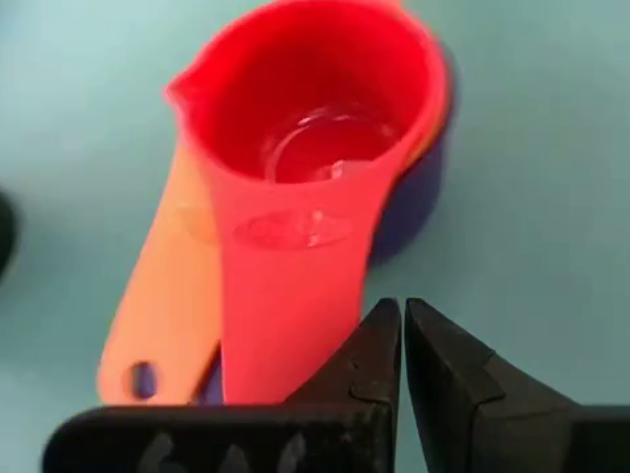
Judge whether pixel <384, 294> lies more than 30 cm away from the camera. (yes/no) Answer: no
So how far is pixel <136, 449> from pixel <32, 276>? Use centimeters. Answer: 18.6 cm
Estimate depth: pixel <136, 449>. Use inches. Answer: 1.5 in
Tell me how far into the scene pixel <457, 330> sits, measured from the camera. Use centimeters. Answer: 8.2 cm
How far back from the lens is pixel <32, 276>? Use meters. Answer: 0.193 m
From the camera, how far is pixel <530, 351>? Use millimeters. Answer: 130 mm
